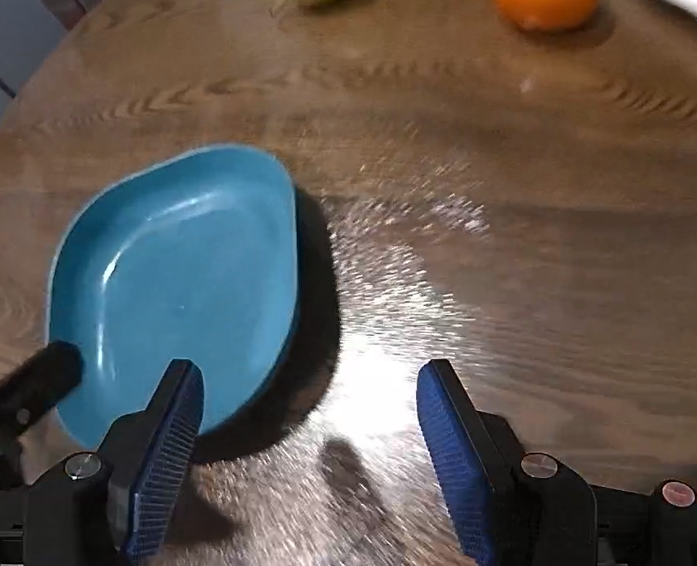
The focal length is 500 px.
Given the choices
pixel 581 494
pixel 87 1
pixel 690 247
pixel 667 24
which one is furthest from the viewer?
pixel 87 1

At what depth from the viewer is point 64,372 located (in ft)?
0.490

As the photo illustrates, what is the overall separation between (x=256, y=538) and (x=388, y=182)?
156 millimetres

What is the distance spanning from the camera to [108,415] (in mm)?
194

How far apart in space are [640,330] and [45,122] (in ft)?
1.307

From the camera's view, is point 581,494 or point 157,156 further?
point 157,156

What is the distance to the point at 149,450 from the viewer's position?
84mm

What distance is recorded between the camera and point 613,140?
0.189m

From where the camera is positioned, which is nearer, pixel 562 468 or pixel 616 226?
pixel 562 468

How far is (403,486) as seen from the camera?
16.4 cm

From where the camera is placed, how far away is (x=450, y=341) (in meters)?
0.179

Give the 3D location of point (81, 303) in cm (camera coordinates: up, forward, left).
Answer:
(-1.2, 21.7, 12.9)

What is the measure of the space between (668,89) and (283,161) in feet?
0.634

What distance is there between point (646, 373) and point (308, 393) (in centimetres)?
12.7

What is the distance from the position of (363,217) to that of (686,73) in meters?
0.180

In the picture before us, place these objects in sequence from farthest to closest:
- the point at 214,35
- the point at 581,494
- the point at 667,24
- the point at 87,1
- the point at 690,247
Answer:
the point at 87,1
the point at 214,35
the point at 667,24
the point at 690,247
the point at 581,494

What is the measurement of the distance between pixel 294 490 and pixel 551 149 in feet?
0.565

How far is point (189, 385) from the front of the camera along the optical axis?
0.108 meters

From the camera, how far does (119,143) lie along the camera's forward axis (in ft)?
0.901

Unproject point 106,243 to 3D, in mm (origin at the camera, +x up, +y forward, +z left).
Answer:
(18, 225, 119)

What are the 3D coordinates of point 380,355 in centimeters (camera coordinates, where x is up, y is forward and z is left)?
(-2.7, 18.4, -1.2)

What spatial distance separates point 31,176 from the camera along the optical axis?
29.4cm
